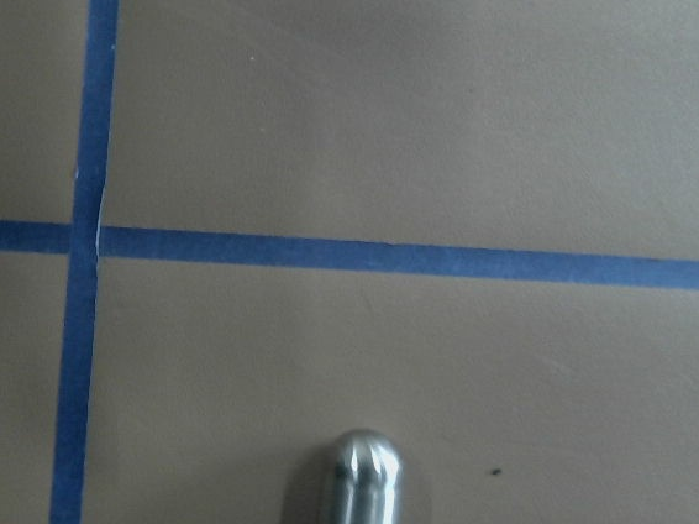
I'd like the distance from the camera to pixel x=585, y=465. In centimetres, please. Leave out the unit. 18.8
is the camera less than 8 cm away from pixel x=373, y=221 No
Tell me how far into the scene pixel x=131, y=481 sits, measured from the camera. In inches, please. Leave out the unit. 7.0
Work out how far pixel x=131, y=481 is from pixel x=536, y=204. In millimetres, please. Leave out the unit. 157
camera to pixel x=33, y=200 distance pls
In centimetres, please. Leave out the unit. 18.1
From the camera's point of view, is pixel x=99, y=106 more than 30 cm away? No
